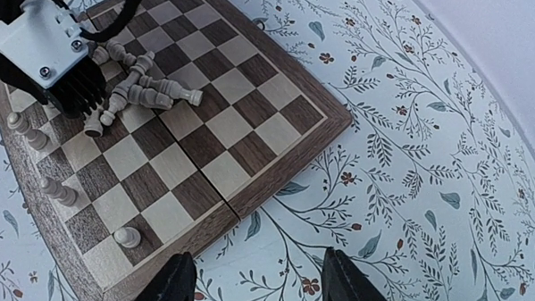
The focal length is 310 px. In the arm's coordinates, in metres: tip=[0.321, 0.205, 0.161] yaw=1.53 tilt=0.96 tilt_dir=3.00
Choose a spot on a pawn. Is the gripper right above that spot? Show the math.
Pawn: pixel (128, 237)
Going straight down, the gripper lands at: (231, 266)
Offset right in the image ≈ -0.078 m
Offset up in the image ≈ 0.018 m
Image right, in the arm's axes = (cos(yaw), sin(yaw)) = (cos(1.53), sin(1.53)) = (0.041, 0.999)
Image up, in the arm's axes = (-sin(yaw), cos(yaw)) = (-0.999, 0.041)
Move = offset right × image right + offset up × image up = -0.078 × (0.041, 0.999) + 0.018 × (-0.999, 0.041) = (-0.021, -0.077) m
Goal = tip + move = (0.321, 0.205) + (-0.021, -0.077) = (0.300, 0.128) m
Distance to move = √((-0.021)² + (-0.077)²) = 0.080 m
Lined up (within 0.02 m)? 0.080 ≥ 0.02, so no
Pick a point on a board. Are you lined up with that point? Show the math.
Board: pixel (177, 174)
Going straight down, the gripper lands at: (231, 266)
Offset right in the image ≈ -0.045 m
Offset up in the image ≈ 0.071 m
Image right, in the arm's axes = (cos(yaw), sin(yaw)) = (cos(1.53), sin(1.53)) = (0.041, 0.999)
Image up, in the arm's axes = (-sin(yaw), cos(yaw)) = (-0.999, 0.041)
Move = offset right × image right + offset up × image up = -0.045 × (0.041, 0.999) + 0.071 × (-0.999, 0.041) = (-0.073, -0.042) m
Goal = tip + move = (0.321, 0.205) + (-0.073, -0.042) = (0.248, 0.163) m
Distance to move = √((-0.073)² + (-0.042)²) = 0.084 m
Lined up (within 0.02 m)? 0.084 ≥ 0.02, so no
